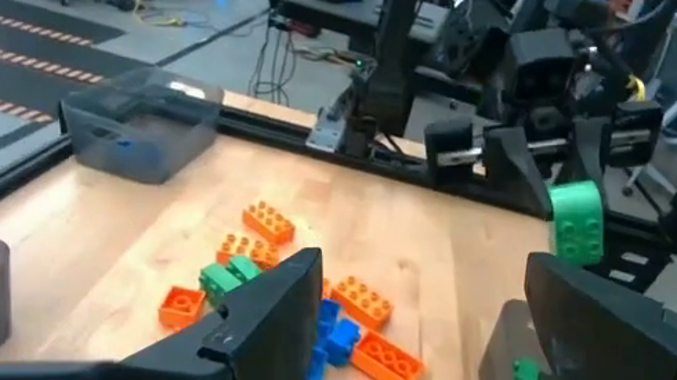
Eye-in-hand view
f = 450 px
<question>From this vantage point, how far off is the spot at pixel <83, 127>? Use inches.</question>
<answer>23.8 inches</answer>
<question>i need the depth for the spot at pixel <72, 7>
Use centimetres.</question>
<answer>387.6 centimetres</answer>
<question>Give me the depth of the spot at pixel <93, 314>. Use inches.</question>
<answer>17.2 inches</answer>
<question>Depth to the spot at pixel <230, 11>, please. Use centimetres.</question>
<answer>484.9 centimetres</answer>
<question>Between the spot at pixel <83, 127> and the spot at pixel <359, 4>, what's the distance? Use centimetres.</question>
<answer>89.8 centimetres</answer>
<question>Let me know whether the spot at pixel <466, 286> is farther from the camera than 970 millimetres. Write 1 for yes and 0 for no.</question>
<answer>0</answer>
